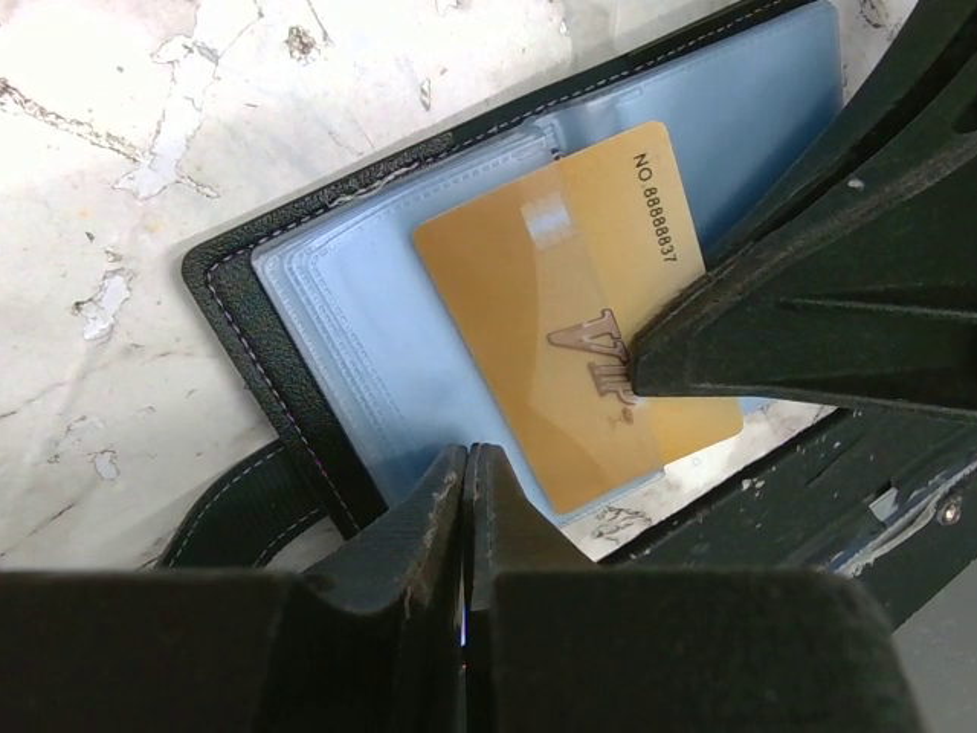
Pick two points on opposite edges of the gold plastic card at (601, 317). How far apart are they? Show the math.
Actual span ≈ 5.5 cm
Edges: (483, 374), (704, 269)
Span in pixels = √((704 - 483)² + (374 - 269)²) = 245 px
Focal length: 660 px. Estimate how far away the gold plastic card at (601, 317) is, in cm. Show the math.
Depth = focal length · actual span / span in pixels = 660 · 5.5 / 245 = 14.8 cm
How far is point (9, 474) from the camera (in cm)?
11.4
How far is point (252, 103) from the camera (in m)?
0.118
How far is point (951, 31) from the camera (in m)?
0.119
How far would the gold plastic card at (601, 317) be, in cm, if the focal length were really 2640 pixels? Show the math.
Depth = focal length · actual span / span in pixels = 2640 · 5.5 / 245 = 59.3 cm
